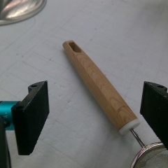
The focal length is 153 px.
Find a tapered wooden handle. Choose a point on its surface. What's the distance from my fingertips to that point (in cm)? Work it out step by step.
Where the fingertips would meet: pixel (93, 94), depth ≈ 11.4 cm
Tapered wooden handle: pixel (98, 84), depth ≈ 14.5 cm
Ahead = object depth - fingertip depth = 14.5 - 11.4 = 3.1 cm
Right of the fingertips ≈ 0.8 cm
Down from the fingertips ≈ -0.7 cm
Straight-line distance = √(ahead² + right² + down²) = √(3.1² + 0.8² + (-0.7)²) = 3.3 cm
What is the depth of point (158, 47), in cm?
21.6
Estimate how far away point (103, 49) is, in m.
0.202
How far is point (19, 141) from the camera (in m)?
0.071
